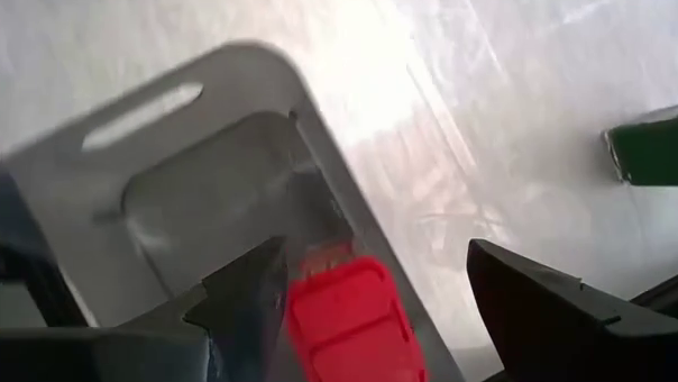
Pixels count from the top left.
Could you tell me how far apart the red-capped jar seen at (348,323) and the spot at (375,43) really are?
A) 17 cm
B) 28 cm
A
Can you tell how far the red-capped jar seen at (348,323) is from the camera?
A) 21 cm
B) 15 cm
B
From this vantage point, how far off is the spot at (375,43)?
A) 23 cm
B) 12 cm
A
